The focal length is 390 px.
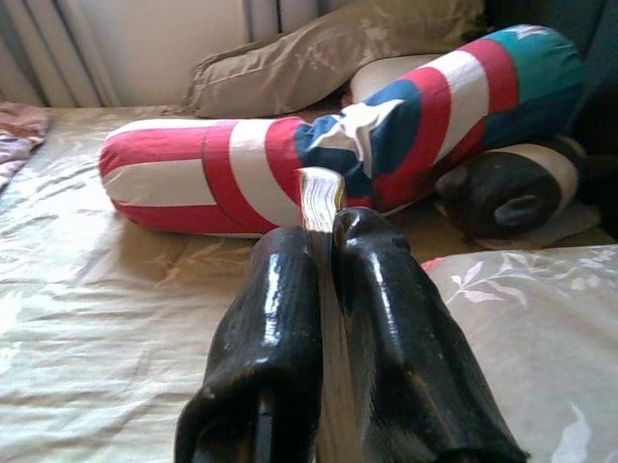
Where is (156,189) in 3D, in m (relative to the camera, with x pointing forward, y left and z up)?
(0.636, 0.247, 0.063)

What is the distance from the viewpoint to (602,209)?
68.2 centimetres

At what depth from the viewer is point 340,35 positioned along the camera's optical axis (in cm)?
102.6

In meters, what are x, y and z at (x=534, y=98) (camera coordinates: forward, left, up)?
(0.594, -0.355, 0.201)

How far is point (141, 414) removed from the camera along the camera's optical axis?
45.6 centimetres

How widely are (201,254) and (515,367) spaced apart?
0.509m

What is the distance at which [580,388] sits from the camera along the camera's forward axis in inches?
13.81

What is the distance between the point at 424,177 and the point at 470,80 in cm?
16.4

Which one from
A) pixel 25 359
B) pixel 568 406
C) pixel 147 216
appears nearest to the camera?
pixel 568 406

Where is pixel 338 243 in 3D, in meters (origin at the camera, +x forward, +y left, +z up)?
(0.085, -0.007, -0.003)

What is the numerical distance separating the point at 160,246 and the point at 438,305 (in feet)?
2.318

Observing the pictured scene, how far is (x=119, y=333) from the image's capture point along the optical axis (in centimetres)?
55.5

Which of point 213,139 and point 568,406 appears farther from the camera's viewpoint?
point 213,139

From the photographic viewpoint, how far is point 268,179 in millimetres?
597

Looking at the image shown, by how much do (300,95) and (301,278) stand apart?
1.123 m

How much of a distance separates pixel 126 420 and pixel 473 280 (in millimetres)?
449

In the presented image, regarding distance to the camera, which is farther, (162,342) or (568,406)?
(162,342)

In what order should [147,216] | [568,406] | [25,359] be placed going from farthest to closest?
[147,216]
[25,359]
[568,406]

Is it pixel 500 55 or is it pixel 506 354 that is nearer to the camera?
pixel 506 354

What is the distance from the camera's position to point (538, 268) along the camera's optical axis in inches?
18.59

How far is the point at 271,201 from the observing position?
607 millimetres

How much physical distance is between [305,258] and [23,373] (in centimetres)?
59.8

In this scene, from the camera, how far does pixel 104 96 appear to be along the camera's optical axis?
1.325 meters
